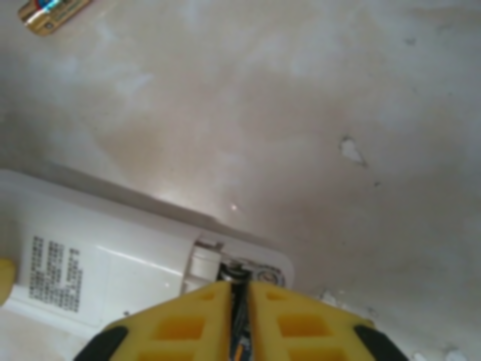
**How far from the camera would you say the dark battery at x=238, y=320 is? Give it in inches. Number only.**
4.0

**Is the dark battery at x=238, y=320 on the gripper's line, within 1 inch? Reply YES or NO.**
YES.

